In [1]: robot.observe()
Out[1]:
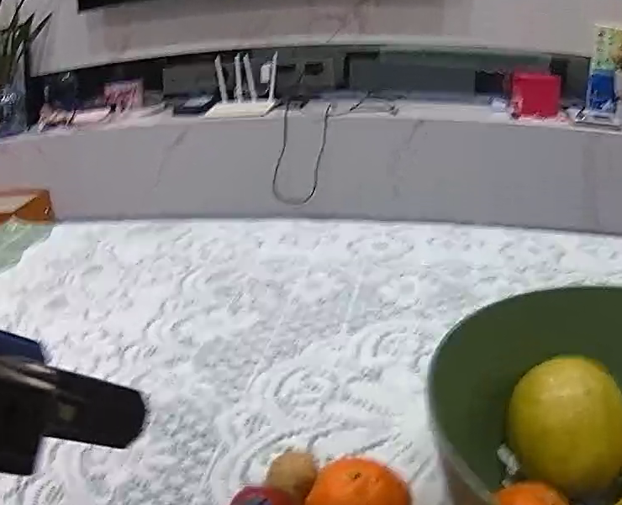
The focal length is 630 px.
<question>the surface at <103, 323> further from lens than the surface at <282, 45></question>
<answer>No</answer>
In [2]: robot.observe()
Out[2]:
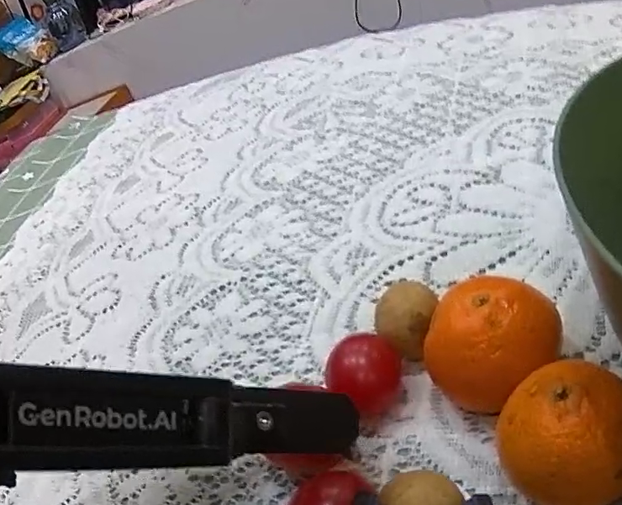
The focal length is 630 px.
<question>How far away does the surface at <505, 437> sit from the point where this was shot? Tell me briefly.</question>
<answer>Estimated at 0.164m.</answer>
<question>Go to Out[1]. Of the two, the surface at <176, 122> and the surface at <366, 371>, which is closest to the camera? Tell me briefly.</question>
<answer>The surface at <366, 371>, I think.</answer>
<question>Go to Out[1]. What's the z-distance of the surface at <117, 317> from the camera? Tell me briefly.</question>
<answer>Depth: 0.480m.</answer>
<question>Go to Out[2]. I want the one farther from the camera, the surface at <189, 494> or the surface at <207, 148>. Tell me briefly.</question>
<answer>The surface at <207, 148>.</answer>
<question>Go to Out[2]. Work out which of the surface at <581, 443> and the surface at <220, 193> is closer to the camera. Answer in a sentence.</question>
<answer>That would be the surface at <581, 443>.</answer>
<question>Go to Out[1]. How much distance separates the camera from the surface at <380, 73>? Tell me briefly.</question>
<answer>Maybe 1.960m.</answer>
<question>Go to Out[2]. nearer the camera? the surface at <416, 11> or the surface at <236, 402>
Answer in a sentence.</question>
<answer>It's the surface at <236, 402>.</answer>
